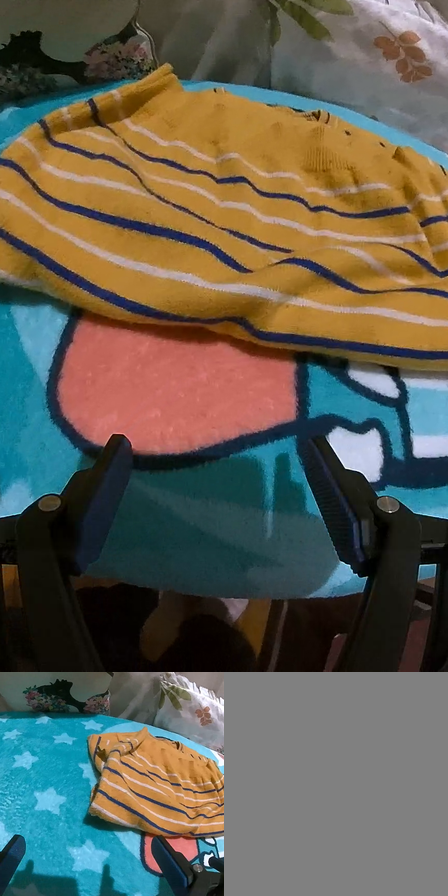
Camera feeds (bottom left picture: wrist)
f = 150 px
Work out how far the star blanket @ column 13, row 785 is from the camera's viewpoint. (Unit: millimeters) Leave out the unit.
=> 238
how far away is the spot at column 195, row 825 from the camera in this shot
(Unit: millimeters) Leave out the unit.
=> 236
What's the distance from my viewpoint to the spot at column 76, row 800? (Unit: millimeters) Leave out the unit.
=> 254
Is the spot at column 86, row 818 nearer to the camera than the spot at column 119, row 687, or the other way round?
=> spot at column 86, row 818
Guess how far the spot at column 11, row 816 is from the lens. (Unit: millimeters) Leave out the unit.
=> 204
